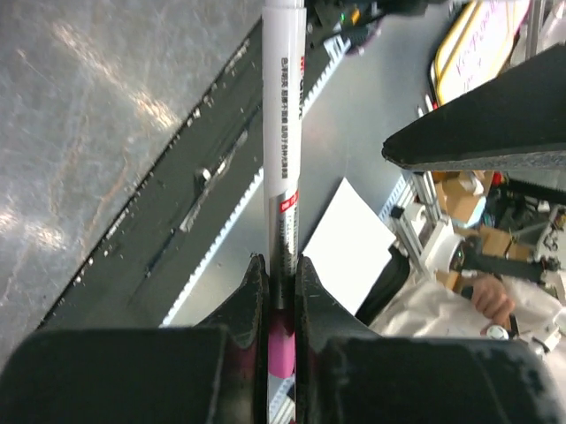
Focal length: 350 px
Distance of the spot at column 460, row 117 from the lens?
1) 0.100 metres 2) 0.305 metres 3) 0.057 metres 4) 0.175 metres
1
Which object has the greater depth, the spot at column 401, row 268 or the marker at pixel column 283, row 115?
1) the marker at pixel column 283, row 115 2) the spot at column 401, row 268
2
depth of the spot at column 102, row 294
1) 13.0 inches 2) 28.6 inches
1
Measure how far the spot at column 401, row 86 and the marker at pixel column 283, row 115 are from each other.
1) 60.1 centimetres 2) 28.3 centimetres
1
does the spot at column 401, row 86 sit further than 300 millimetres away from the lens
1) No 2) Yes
2
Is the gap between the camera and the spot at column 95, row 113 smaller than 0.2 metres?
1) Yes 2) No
2
